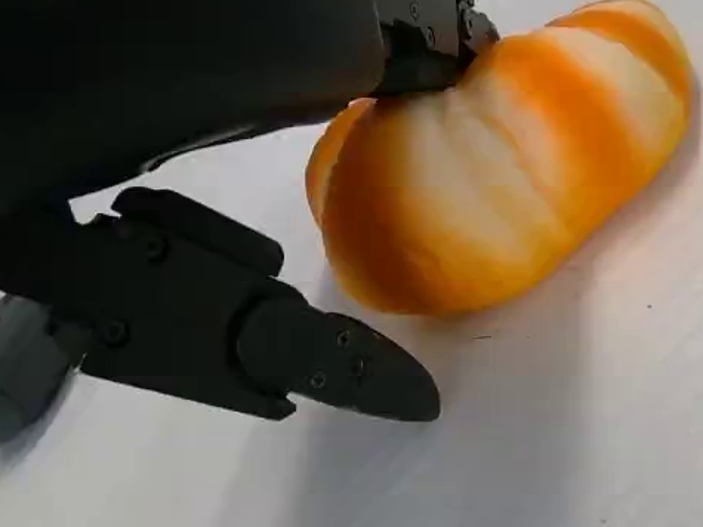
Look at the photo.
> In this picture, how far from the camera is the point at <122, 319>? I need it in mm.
From the lens, the point at <122, 319> is about 90 mm away.
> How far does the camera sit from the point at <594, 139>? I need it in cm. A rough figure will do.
The point at <594, 139> sits 12 cm from the camera.
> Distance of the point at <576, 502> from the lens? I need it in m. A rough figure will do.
From the viewpoint of this photo, the point at <576, 502> is 0.11 m away.
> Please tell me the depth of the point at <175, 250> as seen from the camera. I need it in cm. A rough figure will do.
From the lens, the point at <175, 250> is about 10 cm away.
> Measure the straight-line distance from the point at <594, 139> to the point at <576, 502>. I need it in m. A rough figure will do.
Straight-line distance, the point at <594, 139> to the point at <576, 502>: 0.07 m.
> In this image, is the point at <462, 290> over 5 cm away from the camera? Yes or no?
Yes.
